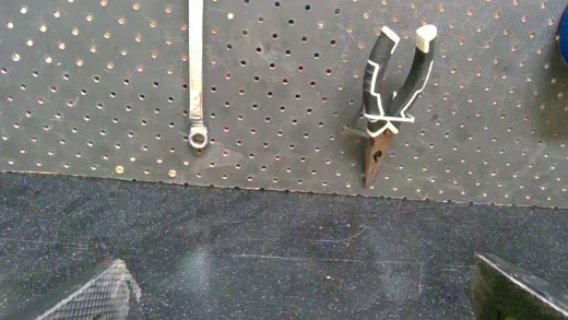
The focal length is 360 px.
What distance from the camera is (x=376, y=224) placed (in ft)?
1.153

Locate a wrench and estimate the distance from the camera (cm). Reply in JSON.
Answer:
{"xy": [197, 49], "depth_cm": 30.4}

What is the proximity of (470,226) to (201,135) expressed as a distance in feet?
0.947

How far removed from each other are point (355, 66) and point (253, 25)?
97mm

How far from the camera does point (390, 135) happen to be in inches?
13.20

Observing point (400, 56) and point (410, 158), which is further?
point (410, 158)

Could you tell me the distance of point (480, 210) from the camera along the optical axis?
0.388m

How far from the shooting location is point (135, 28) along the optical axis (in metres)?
0.301

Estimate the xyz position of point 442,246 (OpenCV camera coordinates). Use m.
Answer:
(0.151, 0.082, 0.335)

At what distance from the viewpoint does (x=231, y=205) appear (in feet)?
1.155

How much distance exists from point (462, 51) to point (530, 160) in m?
0.150

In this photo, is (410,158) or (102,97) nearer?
(102,97)

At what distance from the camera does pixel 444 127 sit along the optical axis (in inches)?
13.64

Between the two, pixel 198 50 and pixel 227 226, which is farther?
pixel 227 226

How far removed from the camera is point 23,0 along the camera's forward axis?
0.288 m

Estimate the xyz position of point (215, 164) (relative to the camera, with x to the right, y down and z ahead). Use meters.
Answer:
(-0.069, 0.004, 0.362)

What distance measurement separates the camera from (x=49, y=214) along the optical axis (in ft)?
1.039

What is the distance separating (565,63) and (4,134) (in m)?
0.534
